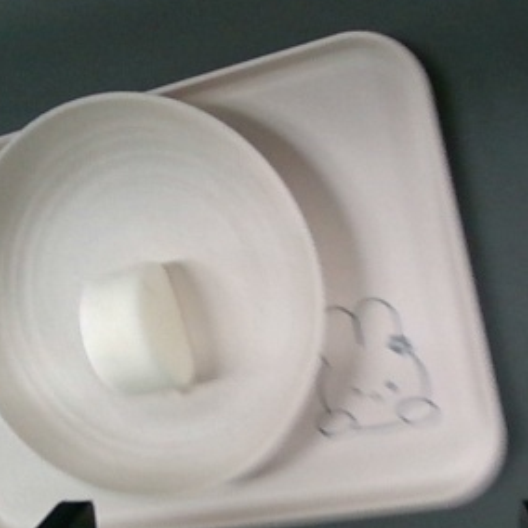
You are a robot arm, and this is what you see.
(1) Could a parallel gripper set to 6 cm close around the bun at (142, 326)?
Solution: yes
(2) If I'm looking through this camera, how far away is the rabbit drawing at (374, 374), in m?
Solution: 0.340 m
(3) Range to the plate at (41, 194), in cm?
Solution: 35.5 cm
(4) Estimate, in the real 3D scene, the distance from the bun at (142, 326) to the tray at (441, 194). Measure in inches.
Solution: 5.8 in
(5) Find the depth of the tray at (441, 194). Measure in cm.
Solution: 32.1 cm
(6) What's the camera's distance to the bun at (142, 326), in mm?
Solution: 323 mm
